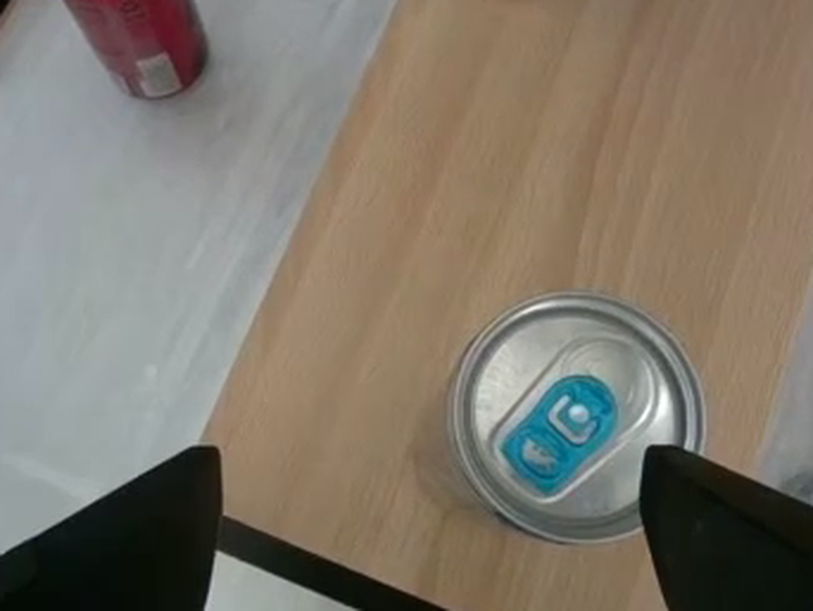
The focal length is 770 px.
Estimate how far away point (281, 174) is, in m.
0.46
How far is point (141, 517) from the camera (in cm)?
8.1
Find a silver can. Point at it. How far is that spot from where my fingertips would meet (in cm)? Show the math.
Where the fingertips would meet: pixel (425, 476), depth ~ 11.0 cm
Silver can: pixel (576, 386), depth ~ 15.7 cm
Forward = object depth - fingertip depth = 15.7 - 11.0 = 4.7 cm
Right of the fingertips ~ 3.5 cm
Down from the fingertips ~ -1.0 cm
Total distance = sqrt(forward**2 + right**2 + down**2) = sqrt(4.7**2 + 3.5**2 + (-1.0)**2) = 5.9 cm
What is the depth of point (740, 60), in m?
0.32
